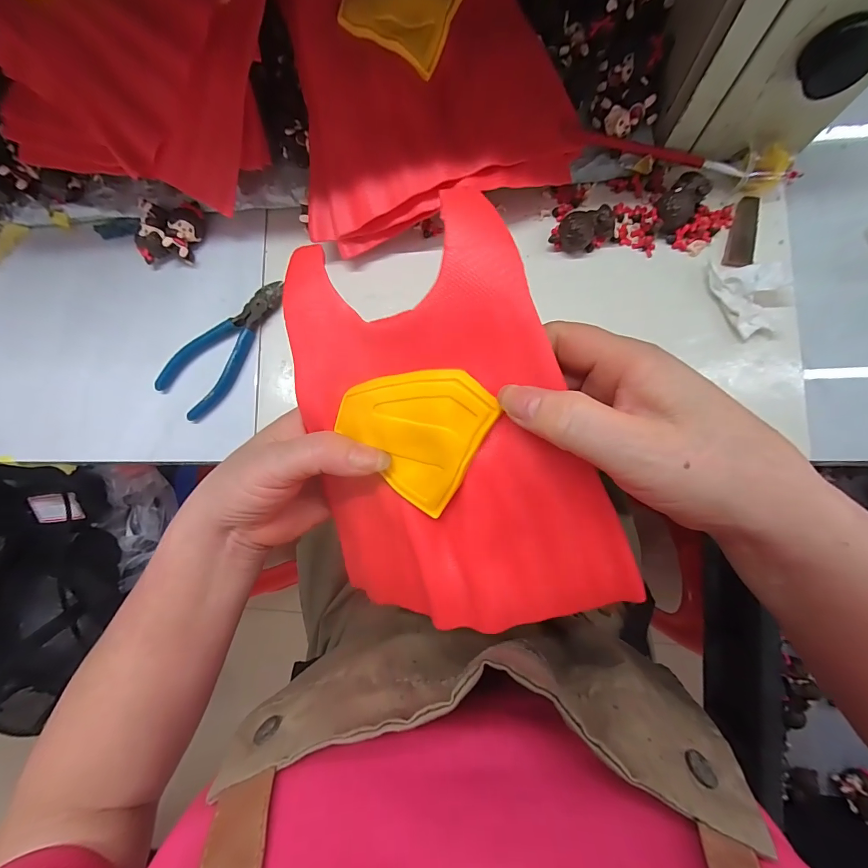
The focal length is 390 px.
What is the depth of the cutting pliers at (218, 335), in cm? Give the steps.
Opposite edges: (266, 285), (164, 392)
Physical size across the line of sight: about 11.8 cm
Size in the image = sqrt((266 - 164)^2 + (392 - 285)^2) = 148 px
Depth = focal length * physical size / size in the image = 390 * 11.8 / 148 = 31.1 cm
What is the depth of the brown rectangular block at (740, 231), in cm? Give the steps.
Opposite edges: (749, 196), (736, 267)
Physical size across the line of sight: about 5.1 cm
Size in the image = sqrt((749 - 736)^2 + (267 - 196)^2) = 72 px
Depth = focal length * physical size / size in the image = 390 * 5.1 / 72 = 27.6 cm
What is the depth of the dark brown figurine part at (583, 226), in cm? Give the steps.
Opposite edges: (557, 228), (615, 228)
Physical size across the line of sight: about 4.1 cm
Size in the image = 615 - 557 = 58 px
Depth = focal length * physical size / size in the image = 390 * 4.1 / 58 = 27.6 cm
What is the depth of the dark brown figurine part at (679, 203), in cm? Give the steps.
Opposite edges: (709, 179), (658, 232)
Physical size across the line of sight: about 5.1 cm
Size in the image = sqrt((709 - 658)^2 + (232 - 179)^2) = 74 px
Depth = focal length * physical size / size in the image = 390 * 5.1 / 74 = 26.9 cm
